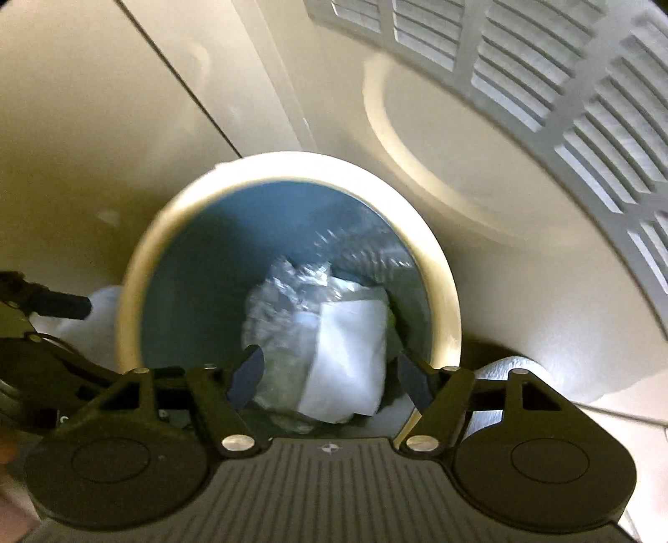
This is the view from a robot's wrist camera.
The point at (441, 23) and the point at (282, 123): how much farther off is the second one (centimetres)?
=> 22.6 cm more distance.
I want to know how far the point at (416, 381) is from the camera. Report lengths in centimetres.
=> 10.4 cm.
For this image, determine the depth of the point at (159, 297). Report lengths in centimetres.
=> It's roughly 25.7 cm from the lens.
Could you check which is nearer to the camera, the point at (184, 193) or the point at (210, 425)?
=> The point at (210, 425) is nearer.
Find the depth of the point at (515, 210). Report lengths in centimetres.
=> I'd estimate 13.9 cm.
